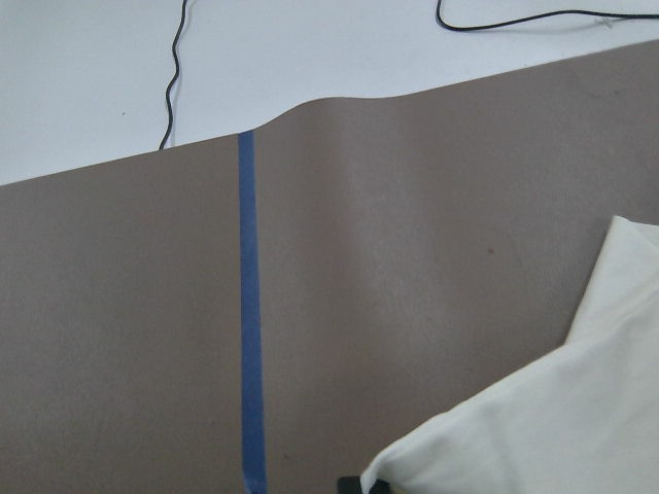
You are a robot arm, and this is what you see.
Depth reading at the surface at (x=244, y=144)?
Approximately 30.2cm

what is distance between the surface at (x=579, y=267) and the surface at (x=390, y=422)
Approximately 11.3cm

Looking at this photo, what's the depth of the surface at (x=205, y=96)?
Approximately 49.6cm

How far do you reckon the surface at (x=458, y=120) is from the surface at (x=133, y=178)?
Approximately 20.4cm

Find the distance between the surface at (x=458, y=120) and the camera.
Approximately 28.1cm

